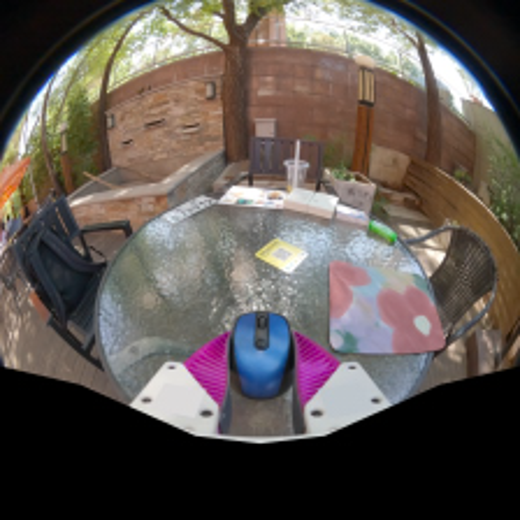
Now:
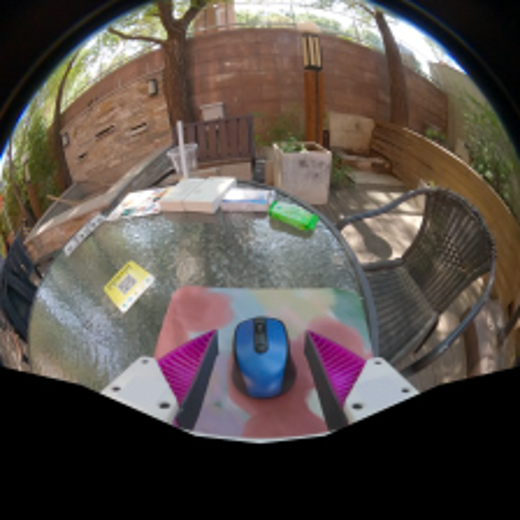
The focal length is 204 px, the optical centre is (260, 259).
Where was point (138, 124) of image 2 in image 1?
[190, 123]
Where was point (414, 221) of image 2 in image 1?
[436, 255]
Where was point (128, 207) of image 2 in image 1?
[242, 198]
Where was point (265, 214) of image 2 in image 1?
[365, 227]
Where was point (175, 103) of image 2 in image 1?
[231, 111]
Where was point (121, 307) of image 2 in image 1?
[285, 269]
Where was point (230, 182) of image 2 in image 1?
[337, 199]
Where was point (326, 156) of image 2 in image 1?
[370, 188]
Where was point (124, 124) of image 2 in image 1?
[176, 120]
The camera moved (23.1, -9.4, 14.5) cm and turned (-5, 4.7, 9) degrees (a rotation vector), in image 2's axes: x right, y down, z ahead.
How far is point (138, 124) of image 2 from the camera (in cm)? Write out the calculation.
In image 1: (190, 123)
Lens distortion: too large to triangulate
Depth ≈ 216.6 cm
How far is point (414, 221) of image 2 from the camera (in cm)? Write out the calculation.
In image 1: (436, 255)
Lens distortion: too large to triangulate
Depth ≈ 159.8 cm
